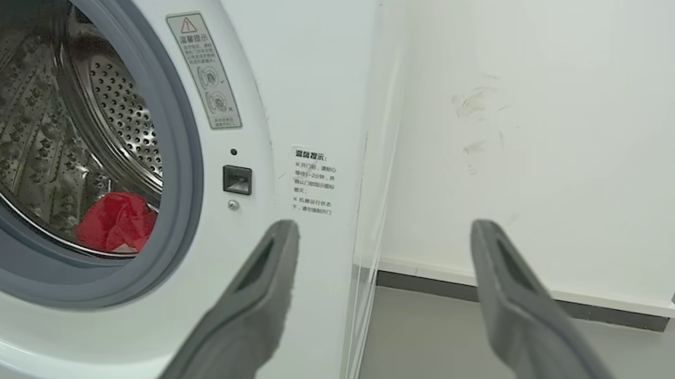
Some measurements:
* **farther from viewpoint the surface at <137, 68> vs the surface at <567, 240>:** The surface at <567, 240>.
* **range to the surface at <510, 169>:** 89.0 centimetres.
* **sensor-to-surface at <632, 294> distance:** 92.2 centimetres.
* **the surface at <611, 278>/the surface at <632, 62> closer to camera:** The surface at <632, 62>.
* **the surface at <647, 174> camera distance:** 83.1 centimetres.
